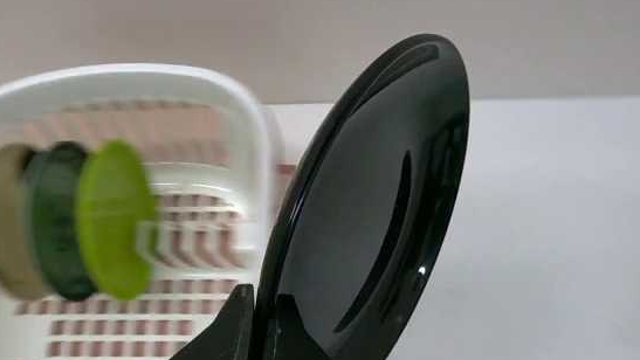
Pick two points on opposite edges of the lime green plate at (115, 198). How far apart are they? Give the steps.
True span ≈ 14.0 cm
Edges: (116, 140), (116, 297)
Span in pixels = 297 − 140 = 157 px
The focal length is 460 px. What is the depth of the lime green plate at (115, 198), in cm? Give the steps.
Depth = focal length × true span ÷ span in pixels = 460 × 14.0 ÷ 157 = 41.0 cm
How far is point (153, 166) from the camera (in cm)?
51.5
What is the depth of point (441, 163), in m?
0.210
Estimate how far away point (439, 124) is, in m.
0.194
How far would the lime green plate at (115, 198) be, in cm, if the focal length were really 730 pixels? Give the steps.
Depth = focal length × true span ÷ span in pixels = 730 × 14.0 ÷ 157 = 65.1 cm
